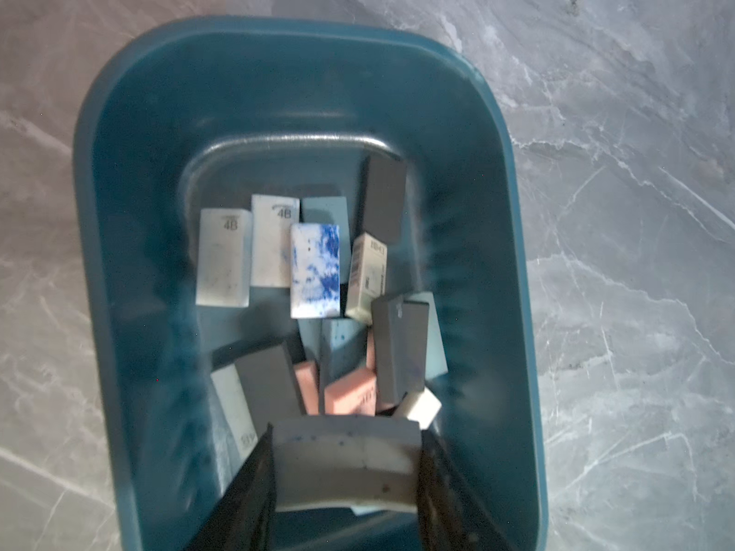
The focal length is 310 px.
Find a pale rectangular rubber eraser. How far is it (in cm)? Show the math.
Location: (314, 239)
Edge pixels: (291, 271), (339, 271)
Size in pixels = 339 - 291 = 48 px
Actual size: about 2.4 cm
Distance from the camera = focal length * actual size / size in pixels = 310 * 2.4 / 48 = 15.5 cm
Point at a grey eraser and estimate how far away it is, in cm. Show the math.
Location: (384, 170)
Edge pixels: (380, 240), (387, 156)
Size in pixels = sqrt((387 - 380)^2 + (240 - 156)^2) = 84 px
Actual size: about 4.6 cm
Distance from the camera = focal length * actual size / size in pixels = 310 * 4.6 / 84 = 17.0 cm
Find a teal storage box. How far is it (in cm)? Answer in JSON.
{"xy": [231, 108], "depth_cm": 14.1}
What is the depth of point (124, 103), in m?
0.102
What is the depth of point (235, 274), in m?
0.148
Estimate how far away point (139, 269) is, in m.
0.116
